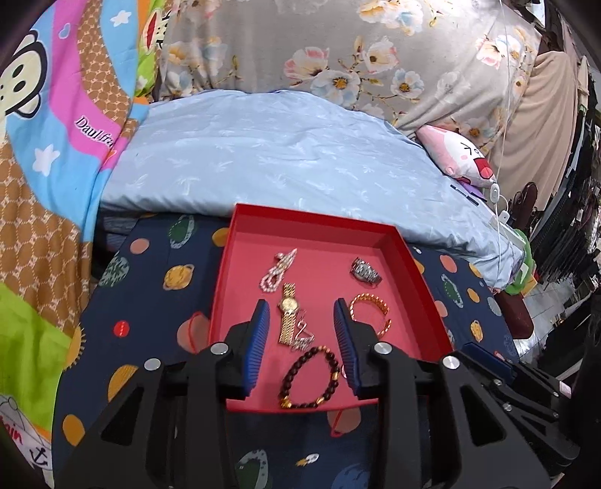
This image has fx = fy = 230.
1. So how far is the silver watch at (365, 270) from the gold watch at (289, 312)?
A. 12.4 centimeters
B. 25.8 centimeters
A. 12.4 centimeters
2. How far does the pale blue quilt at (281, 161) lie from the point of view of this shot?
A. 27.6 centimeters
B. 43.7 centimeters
B. 43.7 centimeters
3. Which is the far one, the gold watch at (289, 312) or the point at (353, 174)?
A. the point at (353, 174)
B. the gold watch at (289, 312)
A. the point at (353, 174)
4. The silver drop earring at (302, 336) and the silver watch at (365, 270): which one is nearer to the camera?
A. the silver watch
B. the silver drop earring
B. the silver drop earring
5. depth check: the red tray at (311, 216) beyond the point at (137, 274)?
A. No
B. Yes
B. Yes
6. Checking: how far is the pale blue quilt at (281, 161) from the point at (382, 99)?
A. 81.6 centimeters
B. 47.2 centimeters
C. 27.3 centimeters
A. 81.6 centimeters
